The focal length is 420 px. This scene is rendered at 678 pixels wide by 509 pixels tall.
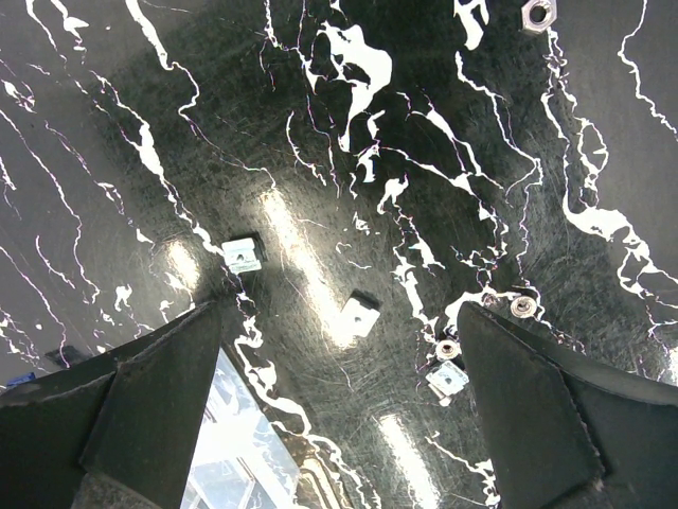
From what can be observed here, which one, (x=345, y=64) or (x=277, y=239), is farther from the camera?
(x=277, y=239)

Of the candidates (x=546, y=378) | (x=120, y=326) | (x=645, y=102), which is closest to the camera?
(x=546, y=378)

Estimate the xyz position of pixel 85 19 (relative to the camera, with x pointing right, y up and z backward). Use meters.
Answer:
(-0.130, 0.121, -0.207)

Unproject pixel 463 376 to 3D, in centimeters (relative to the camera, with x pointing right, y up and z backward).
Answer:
(7.1, -7.0, -24.6)

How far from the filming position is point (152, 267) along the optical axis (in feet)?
0.85

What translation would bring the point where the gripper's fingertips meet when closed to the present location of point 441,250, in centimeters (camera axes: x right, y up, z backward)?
(5.5, 2.4, -7.5)

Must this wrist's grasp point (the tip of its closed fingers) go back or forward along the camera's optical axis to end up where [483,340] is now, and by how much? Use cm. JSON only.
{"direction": "back", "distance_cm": 2.3}

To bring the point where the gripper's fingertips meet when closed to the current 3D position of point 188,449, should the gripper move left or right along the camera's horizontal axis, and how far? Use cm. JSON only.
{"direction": "left", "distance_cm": 4.3}

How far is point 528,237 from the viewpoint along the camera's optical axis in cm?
21.3

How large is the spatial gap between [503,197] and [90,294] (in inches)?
10.45

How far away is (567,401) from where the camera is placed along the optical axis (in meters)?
0.08

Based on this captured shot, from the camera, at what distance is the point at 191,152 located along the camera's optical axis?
0.23 m

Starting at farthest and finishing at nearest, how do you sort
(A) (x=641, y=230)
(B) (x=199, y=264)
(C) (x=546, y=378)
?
(B) (x=199, y=264), (A) (x=641, y=230), (C) (x=546, y=378)

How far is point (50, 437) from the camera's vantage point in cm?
6.2

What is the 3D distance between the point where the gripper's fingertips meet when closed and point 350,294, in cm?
9.5

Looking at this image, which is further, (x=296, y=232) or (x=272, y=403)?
(x=272, y=403)

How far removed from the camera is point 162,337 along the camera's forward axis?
10.7 cm

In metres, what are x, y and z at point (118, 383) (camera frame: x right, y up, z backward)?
(-0.044, -0.024, -0.081)

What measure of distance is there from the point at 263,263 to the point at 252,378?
88 mm

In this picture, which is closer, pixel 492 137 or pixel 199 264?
pixel 492 137

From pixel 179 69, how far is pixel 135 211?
0.287ft

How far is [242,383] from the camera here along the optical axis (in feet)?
0.93

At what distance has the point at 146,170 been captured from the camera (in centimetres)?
23.4

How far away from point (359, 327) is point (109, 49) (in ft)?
0.65

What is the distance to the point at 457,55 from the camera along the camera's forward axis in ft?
0.61

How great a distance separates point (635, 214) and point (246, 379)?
0.811 feet

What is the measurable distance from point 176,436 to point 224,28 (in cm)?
18.2
